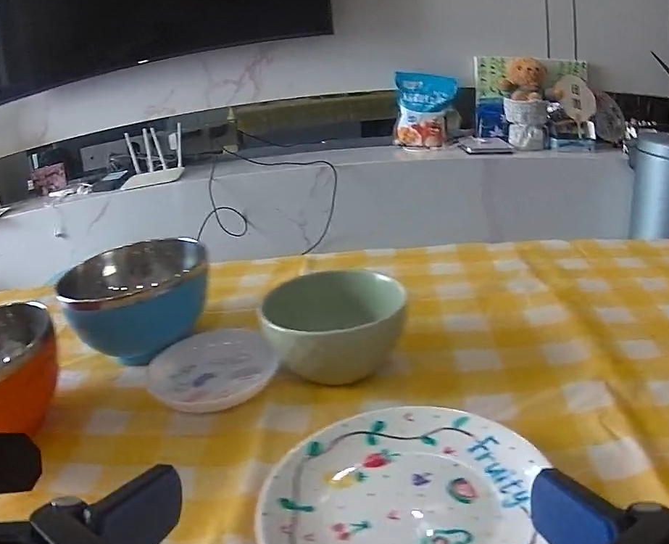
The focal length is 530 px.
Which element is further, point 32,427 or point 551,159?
point 551,159

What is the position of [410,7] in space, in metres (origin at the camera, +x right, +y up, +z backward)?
(0.233, 0.860, -1.601)

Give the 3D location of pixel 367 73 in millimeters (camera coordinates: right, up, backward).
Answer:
(103, 650, -1695)

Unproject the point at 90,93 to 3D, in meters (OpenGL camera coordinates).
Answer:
(-0.861, 0.654, -1.724)

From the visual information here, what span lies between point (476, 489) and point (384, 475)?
1.91 inches

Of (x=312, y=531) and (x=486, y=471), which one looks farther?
(x=486, y=471)

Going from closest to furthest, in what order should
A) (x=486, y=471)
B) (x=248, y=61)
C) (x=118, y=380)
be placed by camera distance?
(x=486, y=471), (x=118, y=380), (x=248, y=61)

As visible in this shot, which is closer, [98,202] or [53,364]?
[53,364]

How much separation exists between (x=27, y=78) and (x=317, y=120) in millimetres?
1049

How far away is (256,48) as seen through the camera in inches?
65.78

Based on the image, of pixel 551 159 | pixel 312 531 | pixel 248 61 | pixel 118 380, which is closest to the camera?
pixel 312 531

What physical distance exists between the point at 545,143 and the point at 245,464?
5.198 ft

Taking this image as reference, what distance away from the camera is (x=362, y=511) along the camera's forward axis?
9.62 inches

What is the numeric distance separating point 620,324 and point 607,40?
1631 mm

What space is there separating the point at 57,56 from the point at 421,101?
1.235m

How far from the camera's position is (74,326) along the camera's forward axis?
14.94 inches

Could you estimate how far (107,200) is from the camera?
1609mm

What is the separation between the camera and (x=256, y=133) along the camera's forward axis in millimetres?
1807

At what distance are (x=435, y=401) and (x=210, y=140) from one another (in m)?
1.611

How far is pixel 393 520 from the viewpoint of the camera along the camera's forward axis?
0.777 feet

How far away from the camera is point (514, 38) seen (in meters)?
1.620

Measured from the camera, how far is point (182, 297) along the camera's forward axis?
388 mm

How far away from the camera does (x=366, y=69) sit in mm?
1688
